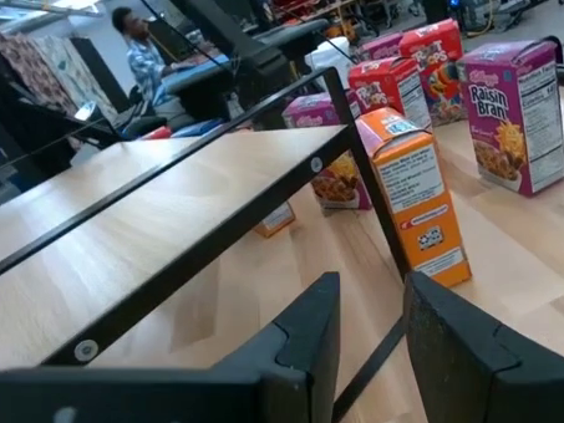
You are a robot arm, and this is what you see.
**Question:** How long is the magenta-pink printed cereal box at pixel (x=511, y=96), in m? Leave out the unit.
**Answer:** 0.128

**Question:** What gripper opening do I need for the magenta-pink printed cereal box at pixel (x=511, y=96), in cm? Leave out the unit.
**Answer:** 7.7

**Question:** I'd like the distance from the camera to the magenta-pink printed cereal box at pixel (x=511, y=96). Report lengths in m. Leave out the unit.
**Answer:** 0.322

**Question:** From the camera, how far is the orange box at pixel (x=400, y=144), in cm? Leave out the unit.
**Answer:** 25.0

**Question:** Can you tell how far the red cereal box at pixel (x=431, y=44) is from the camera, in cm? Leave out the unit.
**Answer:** 50.4

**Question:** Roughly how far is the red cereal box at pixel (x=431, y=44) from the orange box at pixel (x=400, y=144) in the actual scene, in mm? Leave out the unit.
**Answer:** 318

